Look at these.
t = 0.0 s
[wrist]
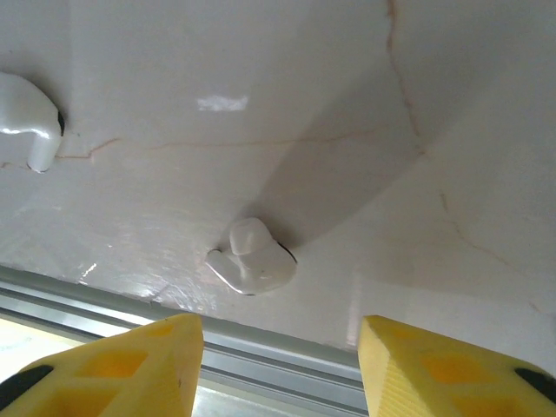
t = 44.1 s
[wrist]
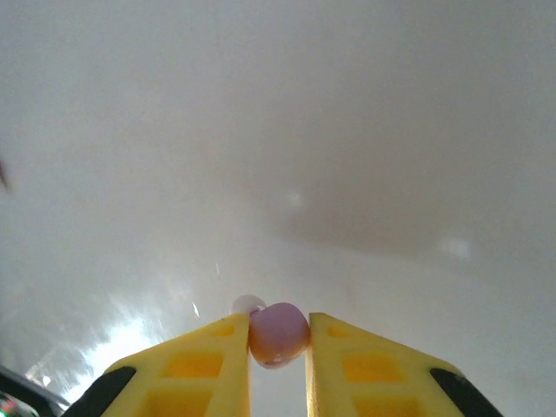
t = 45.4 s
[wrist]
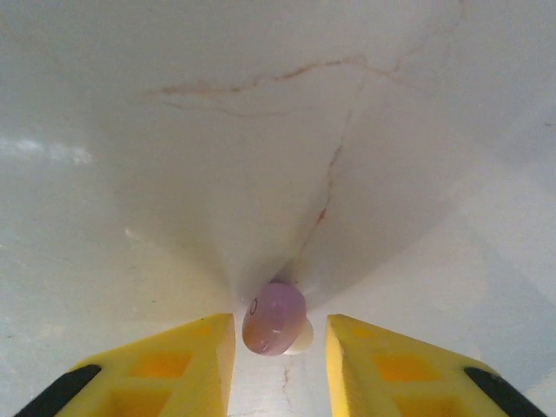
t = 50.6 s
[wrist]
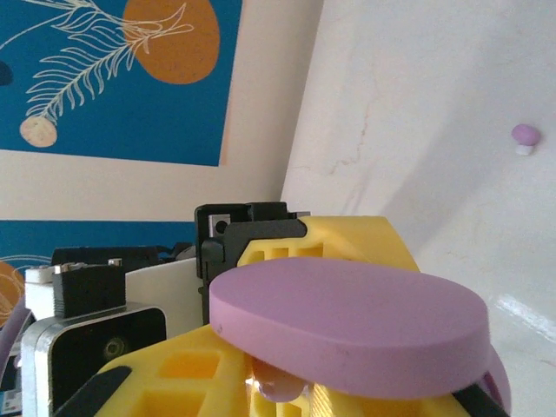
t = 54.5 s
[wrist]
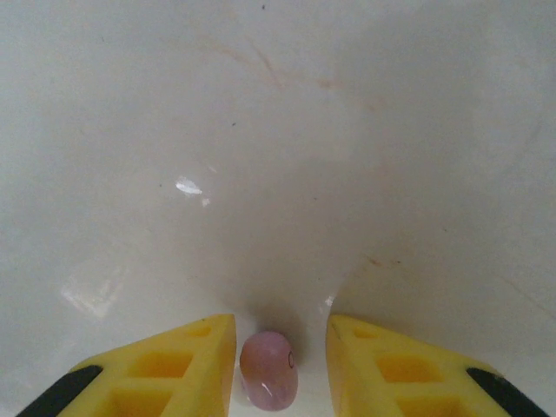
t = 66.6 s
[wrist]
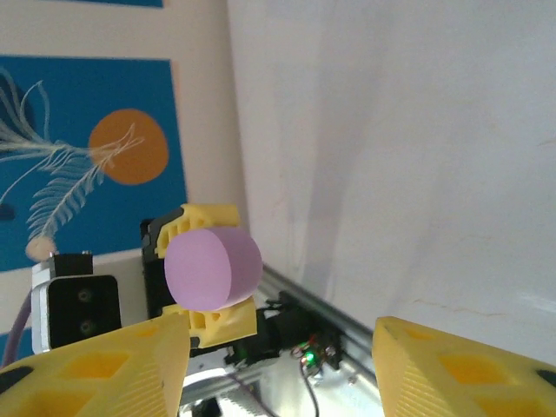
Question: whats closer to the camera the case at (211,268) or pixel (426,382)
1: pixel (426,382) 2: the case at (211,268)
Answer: 1

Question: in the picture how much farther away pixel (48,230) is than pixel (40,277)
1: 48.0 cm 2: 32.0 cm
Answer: 1

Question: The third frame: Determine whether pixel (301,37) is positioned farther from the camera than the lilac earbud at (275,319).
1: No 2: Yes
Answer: 1

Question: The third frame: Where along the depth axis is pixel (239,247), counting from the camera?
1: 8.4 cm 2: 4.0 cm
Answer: 1

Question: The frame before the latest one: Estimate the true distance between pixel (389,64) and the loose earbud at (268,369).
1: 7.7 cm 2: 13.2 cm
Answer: 1

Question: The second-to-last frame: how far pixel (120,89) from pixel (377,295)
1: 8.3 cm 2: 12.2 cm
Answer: 1

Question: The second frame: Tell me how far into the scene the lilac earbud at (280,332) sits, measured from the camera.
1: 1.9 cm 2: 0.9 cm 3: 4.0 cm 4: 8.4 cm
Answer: 4

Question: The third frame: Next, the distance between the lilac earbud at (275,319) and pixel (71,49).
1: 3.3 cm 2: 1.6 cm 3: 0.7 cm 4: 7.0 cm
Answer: 4

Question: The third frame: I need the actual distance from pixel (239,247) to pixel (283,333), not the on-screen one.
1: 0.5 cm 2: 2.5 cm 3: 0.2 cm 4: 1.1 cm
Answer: 2

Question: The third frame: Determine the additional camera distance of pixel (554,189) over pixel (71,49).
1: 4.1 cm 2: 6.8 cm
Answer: 1

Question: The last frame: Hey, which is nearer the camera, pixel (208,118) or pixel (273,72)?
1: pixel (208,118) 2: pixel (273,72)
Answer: 2

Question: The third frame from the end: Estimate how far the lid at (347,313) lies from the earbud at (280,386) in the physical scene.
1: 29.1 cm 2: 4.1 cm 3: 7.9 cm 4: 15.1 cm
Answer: 2

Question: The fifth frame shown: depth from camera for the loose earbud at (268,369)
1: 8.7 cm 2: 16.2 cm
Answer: 1

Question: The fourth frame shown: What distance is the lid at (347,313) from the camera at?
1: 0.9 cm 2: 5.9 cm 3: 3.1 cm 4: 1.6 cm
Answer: 2

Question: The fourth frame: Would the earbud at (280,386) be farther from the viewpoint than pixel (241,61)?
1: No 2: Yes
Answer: 1

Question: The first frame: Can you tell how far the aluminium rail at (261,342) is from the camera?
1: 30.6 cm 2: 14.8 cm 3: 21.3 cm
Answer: 2

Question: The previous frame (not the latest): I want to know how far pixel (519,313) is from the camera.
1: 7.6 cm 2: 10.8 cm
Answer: 1

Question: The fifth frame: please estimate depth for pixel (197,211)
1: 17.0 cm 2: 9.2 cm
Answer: 2

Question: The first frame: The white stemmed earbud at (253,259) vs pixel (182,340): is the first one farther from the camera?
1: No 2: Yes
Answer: 2

